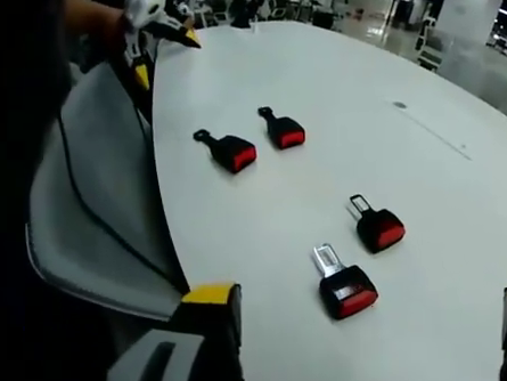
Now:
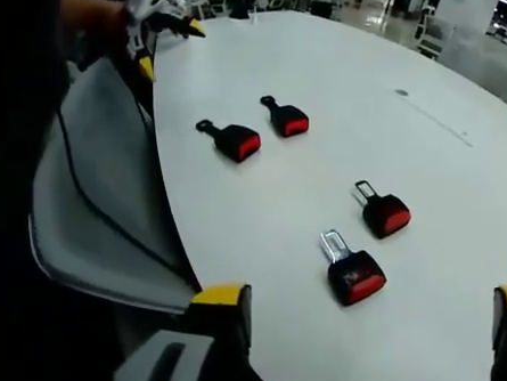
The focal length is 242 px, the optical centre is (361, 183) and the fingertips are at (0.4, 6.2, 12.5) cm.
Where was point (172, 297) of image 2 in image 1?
[166, 305]
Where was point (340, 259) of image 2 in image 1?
[332, 273]
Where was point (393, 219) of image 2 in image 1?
[387, 234]
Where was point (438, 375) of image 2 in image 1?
out of view
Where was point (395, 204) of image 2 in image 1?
[390, 219]
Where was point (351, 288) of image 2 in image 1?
[342, 302]
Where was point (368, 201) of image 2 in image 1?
[362, 215]
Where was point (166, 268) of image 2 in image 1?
[161, 277]
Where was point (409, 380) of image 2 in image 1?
out of view
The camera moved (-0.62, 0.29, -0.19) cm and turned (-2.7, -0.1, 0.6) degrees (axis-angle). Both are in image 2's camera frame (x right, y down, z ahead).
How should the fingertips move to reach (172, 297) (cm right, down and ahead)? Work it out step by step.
Match in image 1: (166, 305)
Lens distortion: too large to triangulate
Estimated depth ≈ 16.6 cm
Right of the camera ≈ -19.0 cm
Down from the camera ≈ 11.4 cm
Offset = (right, down, depth) − fingertips = (-19.0, 11.4, 16.6) − (0.4, 6.2, 12.5) = (-19.4, 5.2, 4.1) cm
Is that point where the fingertips would close? no
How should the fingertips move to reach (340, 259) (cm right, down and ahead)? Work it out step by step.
Match in image 1: (332, 273)
Lens distortion: small
Corrected for the turn = (332, 273) rotated by (2.7, 0.1, -0.6) degrees = (334, 261)
Shift in x = 334 − 340 = -6 px, too small to triangulate
Estimated depth ≈ 25.2 cm
Right of the camera ≈ -2.3 cm
Down from the camera ≈ 8.2 cm
Offset = (right, down, depth) − fingertips = (-2.3, 8.2, 25.2) − (0.4, 6.2, 12.5) = (-2.7, 2.0, 12.7) cm
Is that point where the fingertips would close? no
